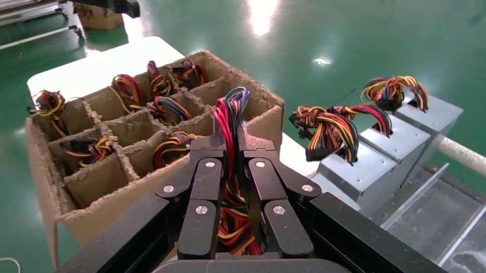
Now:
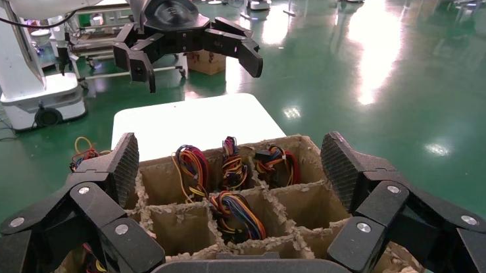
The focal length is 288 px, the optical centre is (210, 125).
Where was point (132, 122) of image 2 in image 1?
[49, 81]
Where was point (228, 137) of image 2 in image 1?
[150, 61]
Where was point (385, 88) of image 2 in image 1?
[271, 13]
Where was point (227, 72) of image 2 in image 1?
[126, 24]
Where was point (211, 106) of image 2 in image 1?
[119, 53]
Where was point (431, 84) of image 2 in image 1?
[306, 4]
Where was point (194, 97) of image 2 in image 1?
[99, 51]
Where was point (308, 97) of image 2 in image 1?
[209, 33]
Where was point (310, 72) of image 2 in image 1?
[205, 10]
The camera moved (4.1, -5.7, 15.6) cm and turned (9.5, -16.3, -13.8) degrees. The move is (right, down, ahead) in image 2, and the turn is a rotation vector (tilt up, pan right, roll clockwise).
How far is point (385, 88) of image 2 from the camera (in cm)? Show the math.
Same point in image 1: (271, 13)
Lens distortion: small
Without the rotation = (271, 13) rotated by (-9.5, 16.3, 13.8) degrees = (381, 84)
Disparity in x = 381 − 385 = -4 px, too small to triangulate
Depth by eye ≈ 298.1 cm
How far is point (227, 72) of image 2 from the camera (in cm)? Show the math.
Same point in image 1: (126, 24)
Lens distortion: small
Without the rotation = (126, 24) rotated by (-9.5, 16.3, 13.8) degrees = (230, 71)
Disparity in x = 230 − 227 = 3 px, too small to triangulate
Depth by eye ≈ 352.8 cm
